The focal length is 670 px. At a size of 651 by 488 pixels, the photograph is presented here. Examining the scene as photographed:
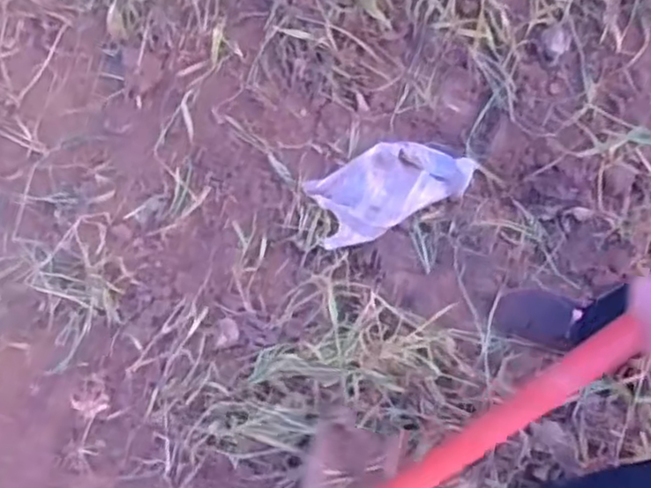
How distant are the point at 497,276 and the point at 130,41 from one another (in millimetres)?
844

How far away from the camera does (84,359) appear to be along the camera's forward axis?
4.055 ft

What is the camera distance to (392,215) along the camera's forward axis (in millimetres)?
1277

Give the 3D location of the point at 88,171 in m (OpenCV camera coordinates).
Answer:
(-0.460, -0.141, 1.302)

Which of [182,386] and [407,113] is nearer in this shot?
[182,386]

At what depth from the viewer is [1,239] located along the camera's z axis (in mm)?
1251

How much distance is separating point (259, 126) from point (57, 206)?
417 mm

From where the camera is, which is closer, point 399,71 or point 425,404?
point 425,404

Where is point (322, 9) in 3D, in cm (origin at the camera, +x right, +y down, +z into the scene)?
(-0.6, -45.7, 130.3)

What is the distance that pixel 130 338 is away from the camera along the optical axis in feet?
3.939

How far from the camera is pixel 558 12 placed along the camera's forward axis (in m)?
1.329

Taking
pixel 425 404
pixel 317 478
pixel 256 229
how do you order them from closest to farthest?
pixel 317 478 < pixel 425 404 < pixel 256 229

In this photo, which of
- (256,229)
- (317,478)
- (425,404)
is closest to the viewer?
(317,478)

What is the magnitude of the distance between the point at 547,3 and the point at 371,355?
2.551 ft

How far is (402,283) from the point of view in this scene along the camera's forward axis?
1.252m

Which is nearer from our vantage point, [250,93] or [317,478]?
[317,478]

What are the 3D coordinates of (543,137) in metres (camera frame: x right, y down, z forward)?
(0.420, -0.205, 1.290)

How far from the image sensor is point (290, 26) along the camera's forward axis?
1300 mm

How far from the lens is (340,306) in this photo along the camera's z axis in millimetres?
1227

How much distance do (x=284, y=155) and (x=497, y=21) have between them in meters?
0.500

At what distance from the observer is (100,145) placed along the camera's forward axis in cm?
131.3

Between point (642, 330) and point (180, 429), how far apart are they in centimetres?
81.3

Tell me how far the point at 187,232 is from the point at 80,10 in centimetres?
50.2
